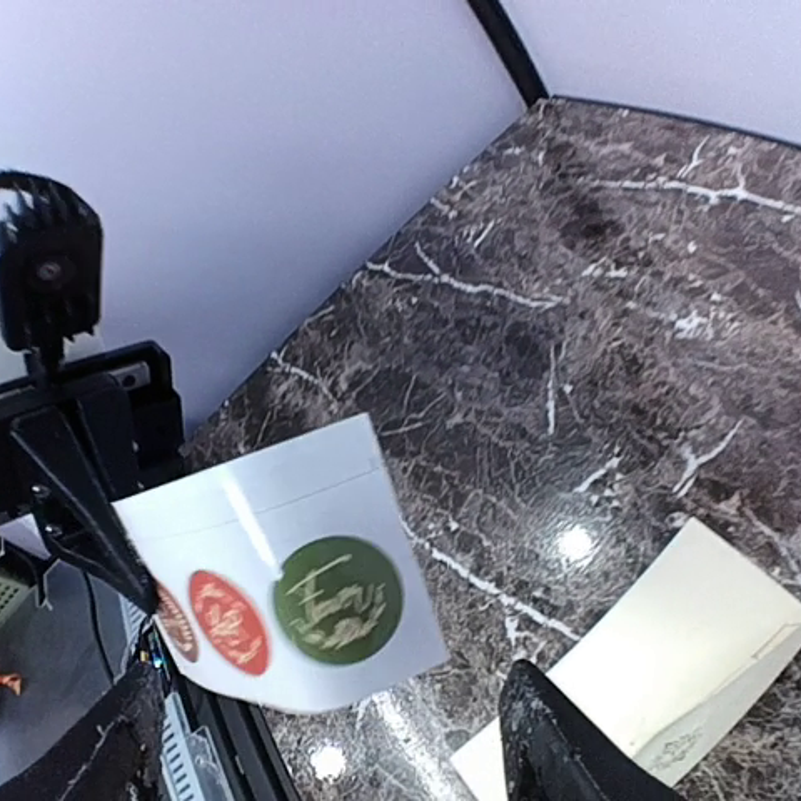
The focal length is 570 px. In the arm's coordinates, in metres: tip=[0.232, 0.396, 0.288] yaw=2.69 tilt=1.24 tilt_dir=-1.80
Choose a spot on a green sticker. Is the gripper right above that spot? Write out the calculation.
Green sticker: at (339, 601)
Spot straight below the gripper: (593, 755)
Offset right in the image ≈ -0.013 m
Offset up in the image ≈ 0.028 m
Image right, in the arm's axes = (cos(yaw), sin(yaw)) = (cos(2.69), sin(2.69)) = (-0.900, 0.436)
Image up, in the arm's axes = (-sin(yaw), cos(yaw)) = (-0.436, -0.900)
Move = offset right × image right + offset up × image up = -0.013 × (-0.900, 0.436) + 0.028 × (-0.436, -0.900) = (-0.001, -0.031) m
New position = tip + move = (0.232, 0.396) + (-0.001, -0.031) = (0.231, 0.365) m
Length of the move = √((-0.001)² + (-0.031)²) = 0.031 m
Lined up (within 0.02 m)? 0.031 ≥ 0.02, so no
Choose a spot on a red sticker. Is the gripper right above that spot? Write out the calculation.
Red sticker: at (229, 618)
Spot straight below the gripper: (593, 755)
Offset right in the image ≈ -0.044 m
Offset up in the image ≈ 0.029 m
Image right, in the arm's axes = (cos(yaw), sin(yaw)) = (cos(2.69), sin(2.69)) = (-0.900, 0.436)
Image up, in the arm's axes = (-sin(yaw), cos(yaw)) = (-0.436, -0.900)
Move = offset right × image right + offset up × image up = -0.044 × (-0.900, 0.436) + 0.029 × (-0.436, -0.900) = (0.027, -0.045) m
New position = tip + move = (0.232, 0.396) + (0.027, -0.045) = (0.259, 0.351) m
Length of the move = √(0.027² + (-0.045)²) = 0.052 m
Lined up (within 0.02 m)? 0.052 ≥ 0.02, so no
